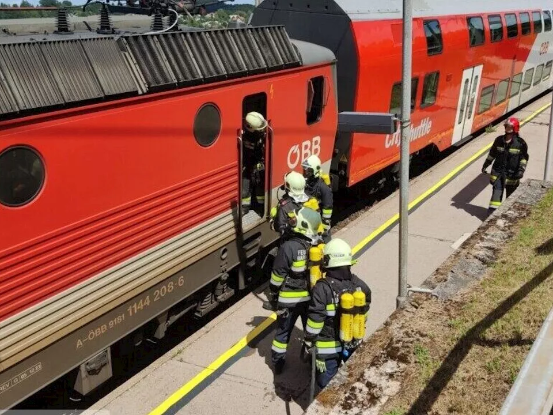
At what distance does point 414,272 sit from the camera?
8797 millimetres

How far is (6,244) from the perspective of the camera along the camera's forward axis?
180 inches

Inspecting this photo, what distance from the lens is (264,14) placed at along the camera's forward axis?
10.9m

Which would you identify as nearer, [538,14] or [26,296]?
[26,296]

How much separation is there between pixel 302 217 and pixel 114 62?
226cm

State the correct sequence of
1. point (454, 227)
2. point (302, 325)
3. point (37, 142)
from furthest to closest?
point (454, 227) → point (302, 325) → point (37, 142)

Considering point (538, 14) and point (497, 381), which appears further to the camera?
point (538, 14)

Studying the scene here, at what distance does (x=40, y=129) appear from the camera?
15.7ft

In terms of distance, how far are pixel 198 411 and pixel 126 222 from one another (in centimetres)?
193

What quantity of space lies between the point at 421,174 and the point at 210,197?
26.4 ft

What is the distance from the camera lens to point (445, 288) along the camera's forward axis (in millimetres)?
6728

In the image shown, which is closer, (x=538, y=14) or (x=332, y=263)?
(x=332, y=263)

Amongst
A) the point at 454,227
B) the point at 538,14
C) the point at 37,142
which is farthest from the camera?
the point at 538,14

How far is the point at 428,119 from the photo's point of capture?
12.5 m

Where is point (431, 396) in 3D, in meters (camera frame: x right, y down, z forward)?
(1.23, 1.51, 4.93)

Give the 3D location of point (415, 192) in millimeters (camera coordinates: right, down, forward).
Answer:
(2786, -296, 12463)

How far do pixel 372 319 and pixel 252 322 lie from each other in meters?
1.47

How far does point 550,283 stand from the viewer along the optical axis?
20.9 feet

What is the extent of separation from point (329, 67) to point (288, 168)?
176 centimetres

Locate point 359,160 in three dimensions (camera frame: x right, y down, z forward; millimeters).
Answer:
(1394, -791, 10462)

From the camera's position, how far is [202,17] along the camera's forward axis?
832 centimetres

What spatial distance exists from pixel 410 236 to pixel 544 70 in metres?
13.8

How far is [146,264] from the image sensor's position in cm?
602
